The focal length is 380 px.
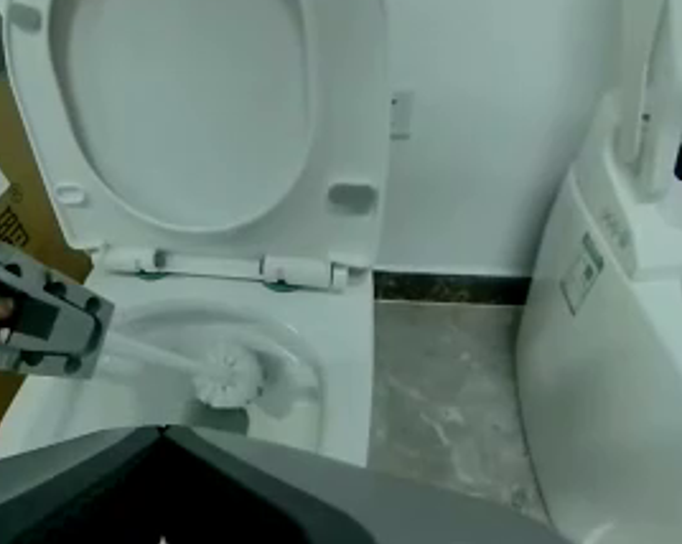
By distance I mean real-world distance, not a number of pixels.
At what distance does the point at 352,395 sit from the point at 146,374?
0.279 m

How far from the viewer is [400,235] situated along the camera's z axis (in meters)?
0.817

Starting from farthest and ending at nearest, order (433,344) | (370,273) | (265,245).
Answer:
(433,344), (370,273), (265,245)

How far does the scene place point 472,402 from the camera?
0.801m

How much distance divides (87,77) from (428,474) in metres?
0.795

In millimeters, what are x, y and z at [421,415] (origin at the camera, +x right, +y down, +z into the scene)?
(164, 272, 776)

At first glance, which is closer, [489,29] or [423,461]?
[489,29]

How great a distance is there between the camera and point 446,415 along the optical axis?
0.781 m

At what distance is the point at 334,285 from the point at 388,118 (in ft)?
0.591

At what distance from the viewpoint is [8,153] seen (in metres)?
0.427

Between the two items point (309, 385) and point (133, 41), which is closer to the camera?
point (133, 41)

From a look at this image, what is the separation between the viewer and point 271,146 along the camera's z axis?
1.094ft

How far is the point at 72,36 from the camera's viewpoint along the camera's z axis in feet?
0.831

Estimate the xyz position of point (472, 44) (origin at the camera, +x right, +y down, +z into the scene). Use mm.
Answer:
(221, -330, 568)

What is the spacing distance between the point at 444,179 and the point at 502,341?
15.33 inches

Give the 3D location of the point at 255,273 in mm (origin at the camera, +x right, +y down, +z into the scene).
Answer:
(-93, 2, 429)

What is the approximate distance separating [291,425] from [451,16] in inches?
23.59

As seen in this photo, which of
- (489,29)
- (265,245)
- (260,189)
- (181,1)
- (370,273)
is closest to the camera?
(181,1)

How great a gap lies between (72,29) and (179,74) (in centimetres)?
11.6

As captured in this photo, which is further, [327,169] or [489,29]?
[489,29]

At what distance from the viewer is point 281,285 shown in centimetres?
43.2

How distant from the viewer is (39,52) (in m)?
0.245

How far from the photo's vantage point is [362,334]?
411 mm
